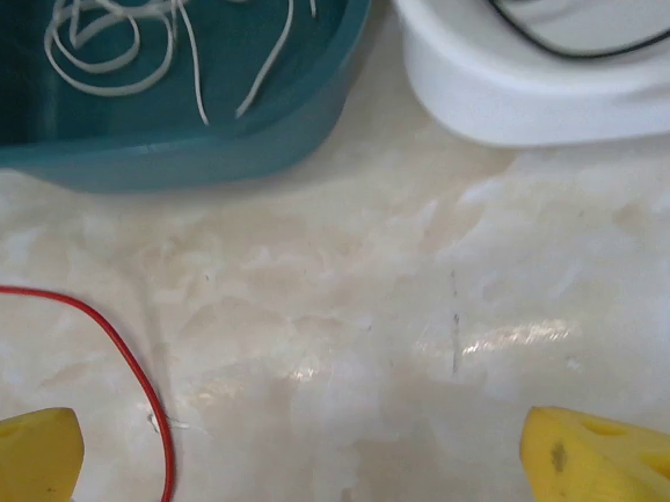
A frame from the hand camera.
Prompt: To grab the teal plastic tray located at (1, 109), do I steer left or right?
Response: left

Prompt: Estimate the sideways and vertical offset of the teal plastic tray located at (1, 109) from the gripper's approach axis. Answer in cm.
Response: 12 cm to the left; 5 cm up

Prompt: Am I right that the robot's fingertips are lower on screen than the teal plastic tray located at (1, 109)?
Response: yes

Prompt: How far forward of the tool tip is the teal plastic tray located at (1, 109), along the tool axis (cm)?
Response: about 13 cm

